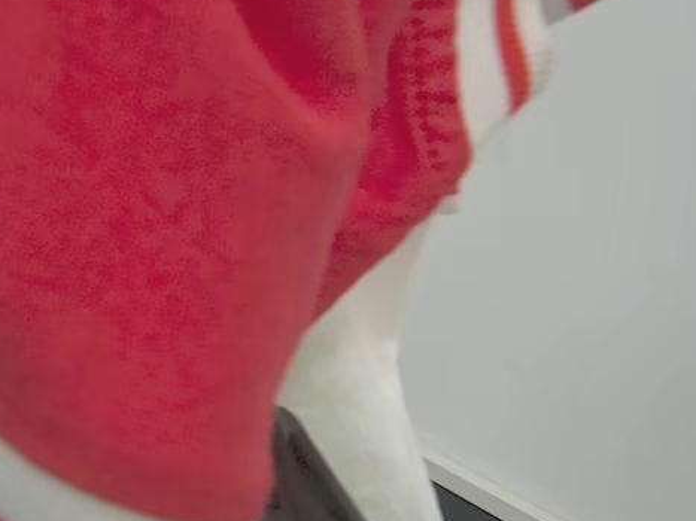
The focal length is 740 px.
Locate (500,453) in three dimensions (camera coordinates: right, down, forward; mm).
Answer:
(145, 189, 763)

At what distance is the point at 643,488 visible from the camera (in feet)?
2.300

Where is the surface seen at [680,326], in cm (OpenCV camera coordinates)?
(24.6, 5.4, 64.7)

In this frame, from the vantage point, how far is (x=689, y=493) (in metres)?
0.681

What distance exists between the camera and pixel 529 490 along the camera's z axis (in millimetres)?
755

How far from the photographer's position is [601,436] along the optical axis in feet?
2.318

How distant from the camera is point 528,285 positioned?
69.9 cm

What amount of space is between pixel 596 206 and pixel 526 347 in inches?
5.42

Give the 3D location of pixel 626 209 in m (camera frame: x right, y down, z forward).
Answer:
(0.201, -0.035, 0.642)

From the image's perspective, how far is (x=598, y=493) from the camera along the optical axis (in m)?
0.724

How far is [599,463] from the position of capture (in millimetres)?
714

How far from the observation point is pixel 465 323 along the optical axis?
0.741 m

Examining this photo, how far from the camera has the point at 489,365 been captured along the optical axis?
2.434ft
